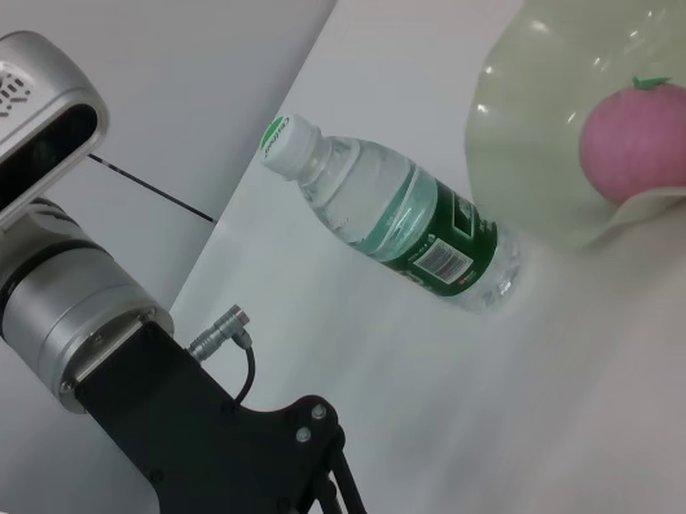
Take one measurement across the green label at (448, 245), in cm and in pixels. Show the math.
True size ≈ 5.5 cm
Endpoints: (422, 285), (474, 207)
Size in the image = √((474 - 422)² + (285 - 207)²) = 94 px
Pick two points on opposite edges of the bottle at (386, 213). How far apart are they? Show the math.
True size ≈ 5.7 cm
Endpoints: (364, 253), (415, 165)
Size in the image = √((415 - 364)² + (253 - 165)²) = 102 px
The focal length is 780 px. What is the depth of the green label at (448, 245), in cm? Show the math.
Depth = focal length × true size / size in the image = 780 × 5.5 / 94 = 45.6 cm
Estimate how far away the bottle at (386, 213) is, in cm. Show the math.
Depth = focal length × true size / size in the image = 780 × 5.7 / 102 = 43.6 cm
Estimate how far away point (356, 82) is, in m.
0.755
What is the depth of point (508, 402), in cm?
45.3
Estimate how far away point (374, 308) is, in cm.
58.9
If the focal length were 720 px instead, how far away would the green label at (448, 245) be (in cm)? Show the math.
Depth = focal length × true size / size in the image = 720 × 5.5 / 94 = 42.1 cm
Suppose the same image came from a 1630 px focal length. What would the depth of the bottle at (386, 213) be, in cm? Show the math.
Depth = focal length × true size / size in the image = 1630 × 5.7 / 102 = 91.1 cm
